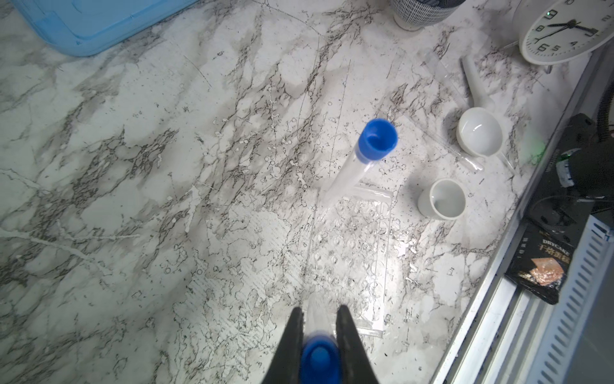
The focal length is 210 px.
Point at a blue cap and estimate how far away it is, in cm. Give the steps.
Location: (378, 139)
Edges: (364, 127), (389, 152)
Size in the image = √((389 - 364)² + (152 - 127)²) = 35 px
Actual size ≈ 1.5 cm
Depth = focal length · actual size / size in the image = 210 · 1.5 / 35 = 9.0 cm
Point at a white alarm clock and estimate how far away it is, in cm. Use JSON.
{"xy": [561, 28], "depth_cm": 29.1}
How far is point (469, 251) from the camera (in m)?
0.263
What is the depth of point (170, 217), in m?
0.229
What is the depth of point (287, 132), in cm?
26.7
